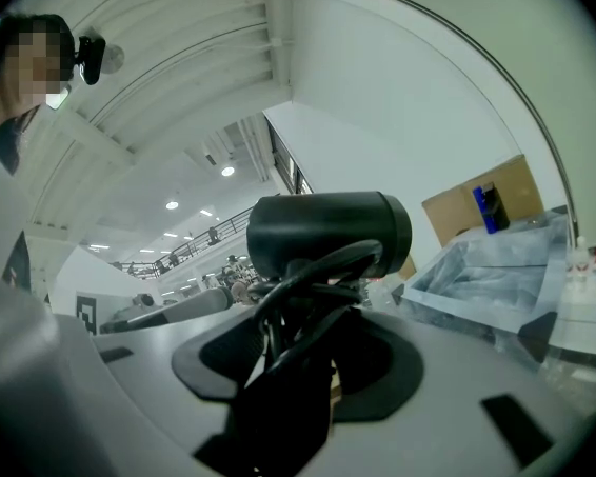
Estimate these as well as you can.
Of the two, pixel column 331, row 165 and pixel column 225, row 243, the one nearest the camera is pixel column 331, row 165.
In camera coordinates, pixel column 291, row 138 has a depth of 2.2 meters.
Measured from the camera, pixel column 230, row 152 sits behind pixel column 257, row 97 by 3.4 meters.
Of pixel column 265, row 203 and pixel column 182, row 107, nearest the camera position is pixel column 265, row 203.
